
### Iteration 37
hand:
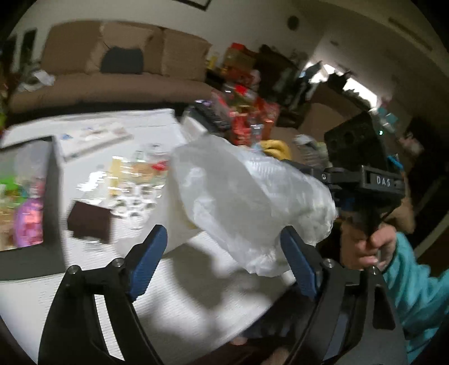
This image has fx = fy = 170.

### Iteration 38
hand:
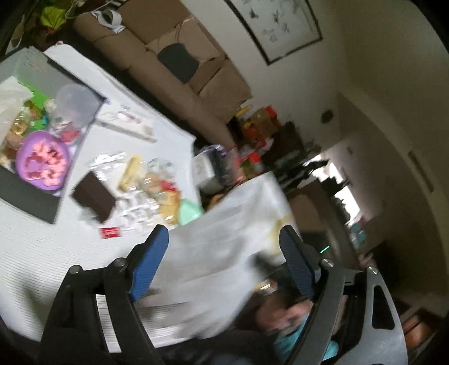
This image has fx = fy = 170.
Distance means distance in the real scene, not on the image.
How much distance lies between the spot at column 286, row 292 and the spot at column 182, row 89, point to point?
1470mm

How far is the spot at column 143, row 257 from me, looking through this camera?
78mm

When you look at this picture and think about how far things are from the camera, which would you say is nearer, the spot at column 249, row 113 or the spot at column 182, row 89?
The spot at column 182, row 89

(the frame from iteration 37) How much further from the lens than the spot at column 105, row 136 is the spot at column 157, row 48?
738mm

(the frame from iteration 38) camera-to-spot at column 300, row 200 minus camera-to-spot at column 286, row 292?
1567mm

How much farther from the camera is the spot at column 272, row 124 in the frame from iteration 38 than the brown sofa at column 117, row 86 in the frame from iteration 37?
1518mm

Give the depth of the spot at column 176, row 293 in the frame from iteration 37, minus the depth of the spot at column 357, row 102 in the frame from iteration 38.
-1645mm

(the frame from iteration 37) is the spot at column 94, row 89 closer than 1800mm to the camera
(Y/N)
Y

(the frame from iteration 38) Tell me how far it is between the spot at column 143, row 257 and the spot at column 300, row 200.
1972mm

